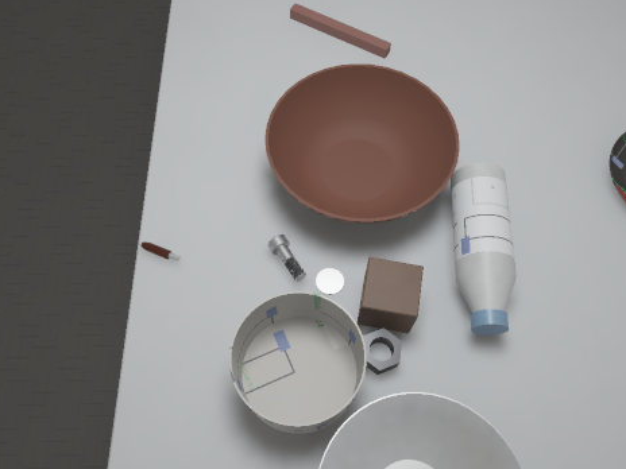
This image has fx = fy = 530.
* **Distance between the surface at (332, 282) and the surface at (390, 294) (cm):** 7.0
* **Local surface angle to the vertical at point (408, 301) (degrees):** 90
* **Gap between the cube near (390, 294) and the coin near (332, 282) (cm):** 1.7
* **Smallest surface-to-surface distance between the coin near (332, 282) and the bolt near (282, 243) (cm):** 1.1
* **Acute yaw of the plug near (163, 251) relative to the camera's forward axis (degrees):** 67
